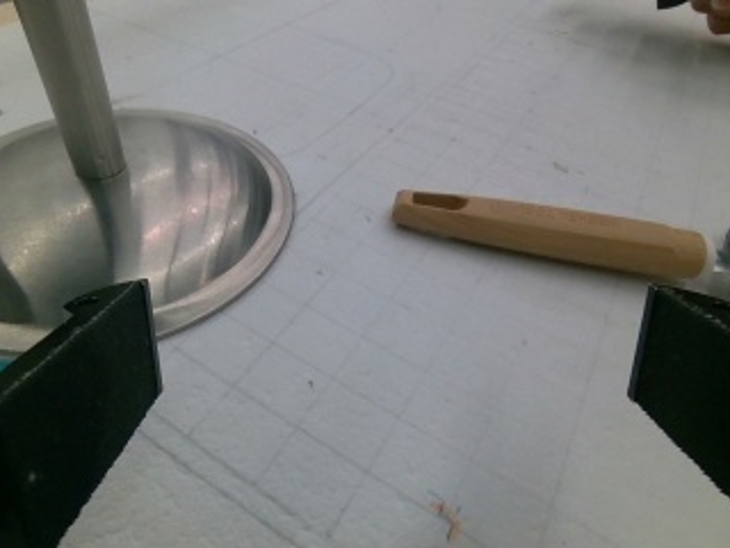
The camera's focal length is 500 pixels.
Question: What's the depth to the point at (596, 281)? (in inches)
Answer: The camera is 8.0 inches from the point at (596, 281).

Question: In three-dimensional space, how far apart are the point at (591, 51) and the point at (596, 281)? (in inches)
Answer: The distance is about 11.6 inches.

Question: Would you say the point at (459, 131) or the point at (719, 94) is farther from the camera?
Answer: The point at (719, 94), I'd say.

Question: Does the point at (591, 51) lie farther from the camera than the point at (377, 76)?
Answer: Yes

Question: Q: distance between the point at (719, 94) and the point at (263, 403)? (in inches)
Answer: It comes to 15.8 inches.

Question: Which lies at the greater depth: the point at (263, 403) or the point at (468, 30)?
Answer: The point at (468, 30), it's more distant.

